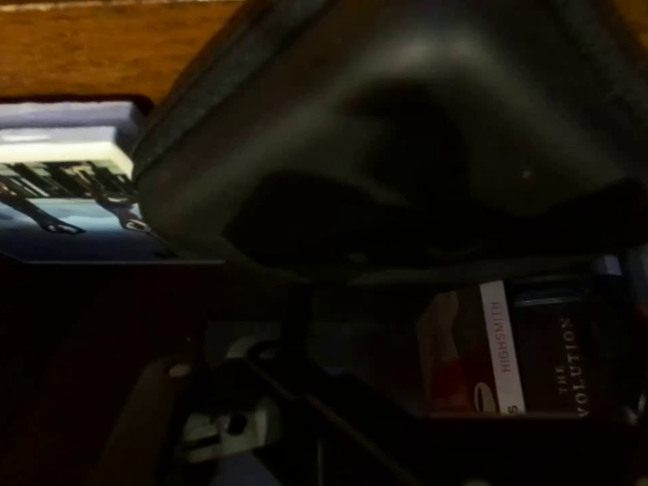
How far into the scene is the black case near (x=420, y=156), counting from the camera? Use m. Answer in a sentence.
The black case near (x=420, y=156) appears at a camera distance of 0.09 m.

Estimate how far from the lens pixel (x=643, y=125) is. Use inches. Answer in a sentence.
The distance from the camera to pixel (x=643, y=125) is 4 in.

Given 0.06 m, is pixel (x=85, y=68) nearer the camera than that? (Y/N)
N

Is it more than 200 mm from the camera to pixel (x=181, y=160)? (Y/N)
N

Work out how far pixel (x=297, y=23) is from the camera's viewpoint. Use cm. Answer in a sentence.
The range from the camera to pixel (x=297, y=23) is 8 cm.

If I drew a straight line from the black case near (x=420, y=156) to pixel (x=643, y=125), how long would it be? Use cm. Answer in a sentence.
The segment joining the black case near (x=420, y=156) and pixel (x=643, y=125) has a length of 5 cm.

